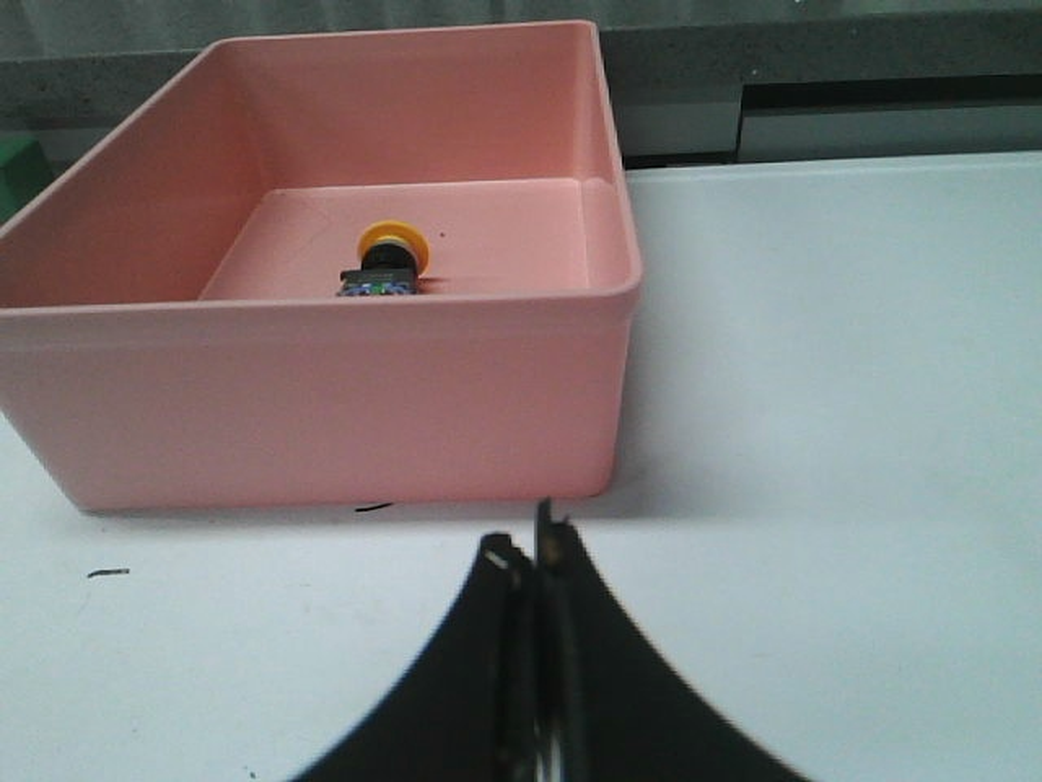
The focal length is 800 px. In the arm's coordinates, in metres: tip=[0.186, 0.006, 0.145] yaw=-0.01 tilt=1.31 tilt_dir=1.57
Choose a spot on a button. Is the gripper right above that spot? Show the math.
Button: pixel (386, 264)
Going straight down, the gripper lands: below the picture
Offset right in the picture ≈ -0.077 m
Offset up in the picture ≈ 0.290 m
Picture right, in the arm's axes = (cos(yaw), sin(yaw)) = (cos(-0.01), sin(-0.01)) = (1.000, -0.010)
Picture up, in the arm's axes = (-sin(yaw), cos(yaw)) = (0.010, 1.000)
Move = offset right · picture right + offset up · picture up = -0.077 · (1.000, -0.010) + 0.290 · (0.010, 1.000) = (-0.074, 0.291) m
New position = tip + move = (0.186, 0.006) + (-0.074, 0.291) = (0.112, 0.297) m
Distance to move = √((-0.074)² + 0.291²) = 0.300 m
Lined up (within 0.02 m)? 0.300 ≥ 0.02, so no
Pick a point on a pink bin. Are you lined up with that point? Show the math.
Pink bin: pixel (328, 383)
Going straight down, the gripper lands: below the picture
Offset right in the picture ≈ -0.072 m
Offset up in the picture ≈ 0.144 m
Picture right, in the arm's axes = (cos(yaw), sin(yaw)) = (cos(-0.01), sin(-0.01)) = (1.000, -0.010)
Picture up, in the arm's axes = (-sin(yaw), cos(yaw)) = (0.010, 1.000)
Move = offset right · picture right + offset up · picture up = -0.072 · (1.000, -0.010) + 0.144 · (0.010, 1.000) = (-0.071, 0.145) m
New position = tip + move = (0.186, 0.006) + (-0.071, 0.145) = (0.115, 0.151) m
Distance to move = √((-0.071)² + 0.145²) = 0.161 m
Lined up (within 0.02 m)? 0.161 ≥ 0.02, so no
